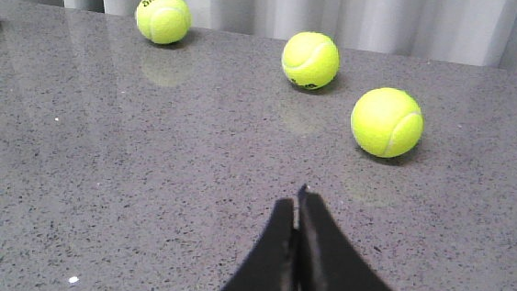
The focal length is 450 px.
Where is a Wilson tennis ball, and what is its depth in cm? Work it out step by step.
Location: (310, 54)
Edges: (310, 32), (310, 89)
Size in pixels = 89 − 32 = 57 px
Real size ≈ 6.5 cm
Distance from the camera = focal length × real size ÷ size in pixels = 450 × 6.5 ÷ 57 = 51.3 cm
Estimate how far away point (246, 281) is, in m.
0.076
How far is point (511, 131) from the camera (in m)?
0.500
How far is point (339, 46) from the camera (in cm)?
67.8
